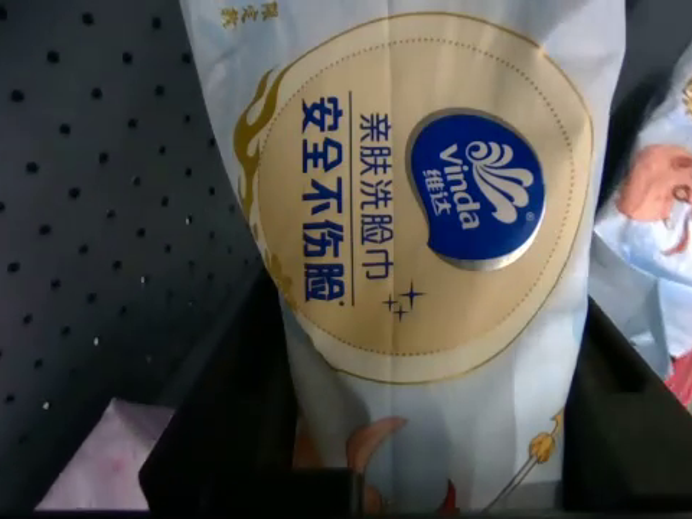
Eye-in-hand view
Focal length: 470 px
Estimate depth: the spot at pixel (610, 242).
24.3 centimeters

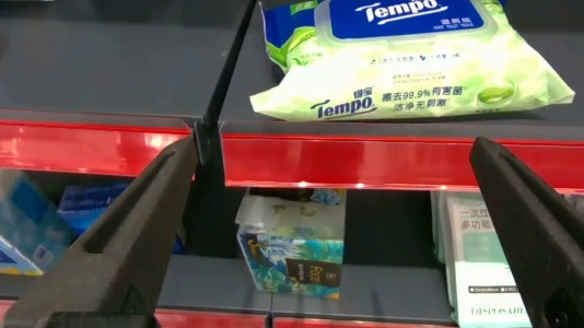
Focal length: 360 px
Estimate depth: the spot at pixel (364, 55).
21.7 centimeters

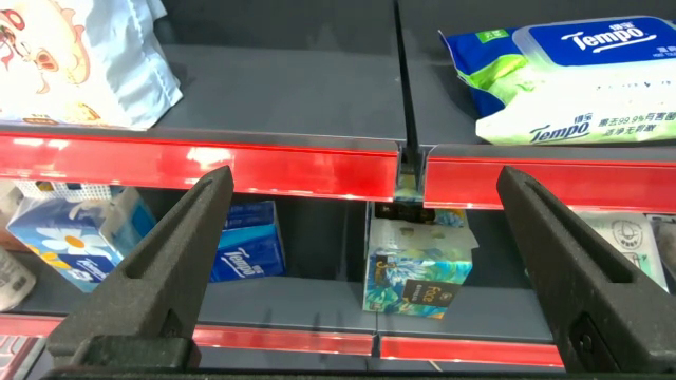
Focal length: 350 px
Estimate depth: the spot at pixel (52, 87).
21.5 centimeters

